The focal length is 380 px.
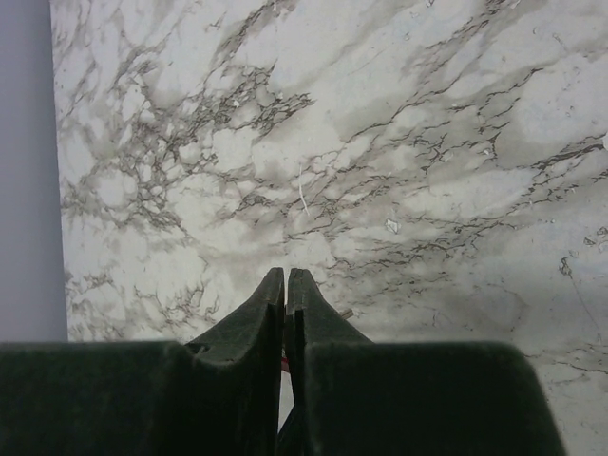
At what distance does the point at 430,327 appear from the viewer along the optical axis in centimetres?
23.7

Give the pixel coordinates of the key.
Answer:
(345, 313)

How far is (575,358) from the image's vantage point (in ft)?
0.62

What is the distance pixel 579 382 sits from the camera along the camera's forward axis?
0.19 m

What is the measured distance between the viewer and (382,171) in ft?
0.84

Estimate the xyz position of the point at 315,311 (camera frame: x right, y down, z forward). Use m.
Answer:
(0.003, 0.021, 0.098)

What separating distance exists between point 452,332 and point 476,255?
0.05m

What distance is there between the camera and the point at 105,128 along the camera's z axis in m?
0.52

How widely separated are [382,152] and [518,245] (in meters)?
0.10

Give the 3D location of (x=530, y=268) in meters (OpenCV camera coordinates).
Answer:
(0.122, 0.021, 0.202)

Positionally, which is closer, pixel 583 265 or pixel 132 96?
pixel 583 265

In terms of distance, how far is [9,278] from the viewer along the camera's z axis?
0.60 meters

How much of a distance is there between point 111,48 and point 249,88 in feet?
0.96

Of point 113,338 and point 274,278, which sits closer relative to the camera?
point 274,278

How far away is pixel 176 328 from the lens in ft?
1.38

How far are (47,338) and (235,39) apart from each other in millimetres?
602

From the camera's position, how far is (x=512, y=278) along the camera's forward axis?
0.21 metres

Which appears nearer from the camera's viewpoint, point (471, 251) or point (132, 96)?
point (471, 251)
